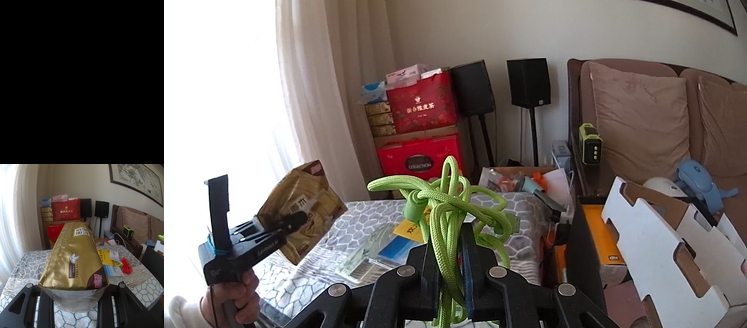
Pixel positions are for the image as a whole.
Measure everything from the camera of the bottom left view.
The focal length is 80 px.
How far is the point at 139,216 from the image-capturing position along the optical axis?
2.856 feet

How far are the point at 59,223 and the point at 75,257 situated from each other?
0.698 metres

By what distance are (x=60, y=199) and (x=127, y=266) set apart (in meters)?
0.743

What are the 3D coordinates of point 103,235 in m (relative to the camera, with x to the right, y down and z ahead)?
(0.351, -0.162, 1.200)

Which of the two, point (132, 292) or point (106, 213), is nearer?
point (132, 292)

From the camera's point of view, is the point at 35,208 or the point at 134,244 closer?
the point at 35,208

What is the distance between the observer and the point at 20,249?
345mm

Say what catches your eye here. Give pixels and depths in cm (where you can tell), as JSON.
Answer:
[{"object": "table", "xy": [30, 263], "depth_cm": 27.8}, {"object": "yellow packet", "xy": [106, 256], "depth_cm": 33.0}, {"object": "gold pack", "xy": [76, 255], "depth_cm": 7.0}, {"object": "red cord", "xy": [126, 267]}, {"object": "blue-and-white packet", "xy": [113, 270], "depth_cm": 25.7}]

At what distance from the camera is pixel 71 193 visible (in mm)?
910

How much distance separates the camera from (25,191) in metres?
0.304

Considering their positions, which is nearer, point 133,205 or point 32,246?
point 32,246

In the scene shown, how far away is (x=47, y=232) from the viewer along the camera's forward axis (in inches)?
28.32

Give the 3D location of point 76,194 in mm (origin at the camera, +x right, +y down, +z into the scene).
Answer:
(-63, -717, 924)

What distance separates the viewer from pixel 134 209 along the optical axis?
925 millimetres

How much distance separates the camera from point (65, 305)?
0.210 ft

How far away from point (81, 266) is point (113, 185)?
1346mm

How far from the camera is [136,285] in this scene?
0.193m

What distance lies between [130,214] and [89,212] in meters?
0.572
